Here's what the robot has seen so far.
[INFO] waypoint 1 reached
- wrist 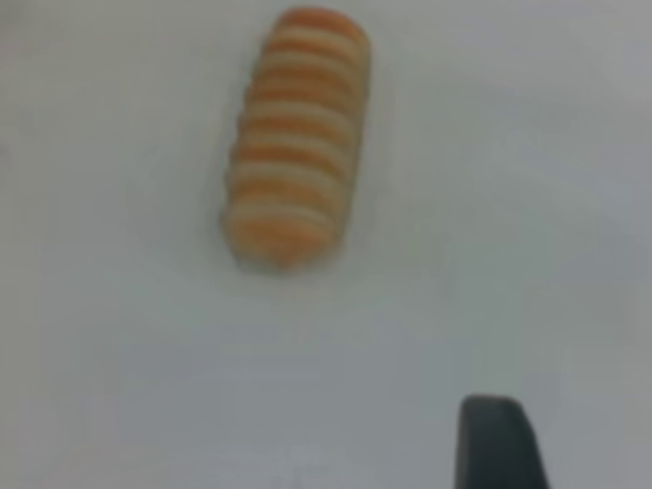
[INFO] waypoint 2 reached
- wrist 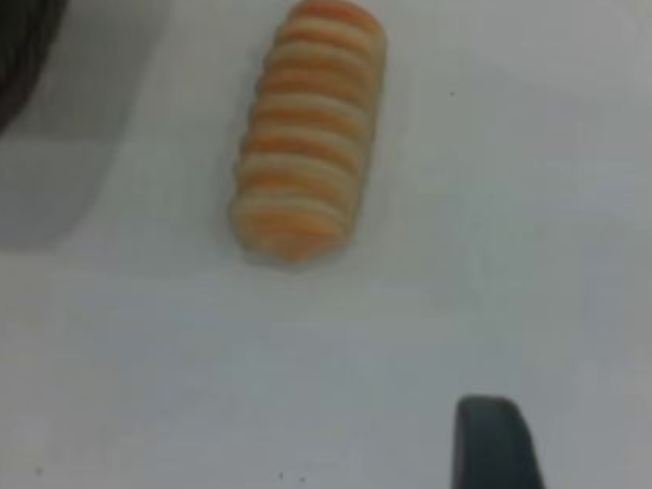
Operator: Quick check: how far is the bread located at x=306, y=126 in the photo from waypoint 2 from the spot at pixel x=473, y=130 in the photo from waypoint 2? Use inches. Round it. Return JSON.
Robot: {"answer_in": 4}
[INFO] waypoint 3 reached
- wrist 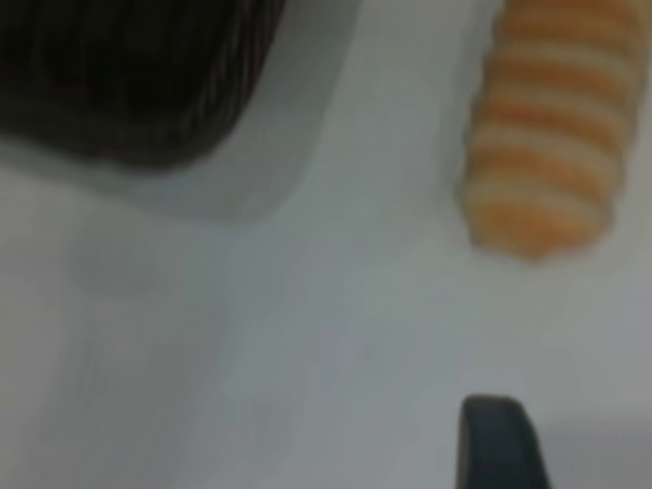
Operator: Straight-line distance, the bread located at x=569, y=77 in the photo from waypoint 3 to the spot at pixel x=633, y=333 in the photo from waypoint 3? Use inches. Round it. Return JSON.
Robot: {"answer_in": 4}
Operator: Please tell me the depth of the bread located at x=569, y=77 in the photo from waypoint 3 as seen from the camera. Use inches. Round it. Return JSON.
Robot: {"answer_in": 15}
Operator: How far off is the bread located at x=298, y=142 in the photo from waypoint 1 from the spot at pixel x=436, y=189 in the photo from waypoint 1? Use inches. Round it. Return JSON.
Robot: {"answer_in": 3}
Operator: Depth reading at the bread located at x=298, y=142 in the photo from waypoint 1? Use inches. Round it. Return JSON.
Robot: {"answer_in": 19}
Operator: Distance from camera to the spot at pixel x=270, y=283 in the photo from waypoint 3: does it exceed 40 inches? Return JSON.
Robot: {"answer": false}
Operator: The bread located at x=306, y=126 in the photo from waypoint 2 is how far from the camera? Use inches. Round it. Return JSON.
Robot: {"answer_in": 18}
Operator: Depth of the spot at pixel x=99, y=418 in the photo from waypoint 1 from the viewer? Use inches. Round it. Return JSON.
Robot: {"answer_in": 18}
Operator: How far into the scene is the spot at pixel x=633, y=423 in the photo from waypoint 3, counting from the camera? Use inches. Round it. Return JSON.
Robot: {"answer_in": 15}
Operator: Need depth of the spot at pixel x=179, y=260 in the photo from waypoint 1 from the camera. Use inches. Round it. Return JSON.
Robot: {"answer_in": 19}
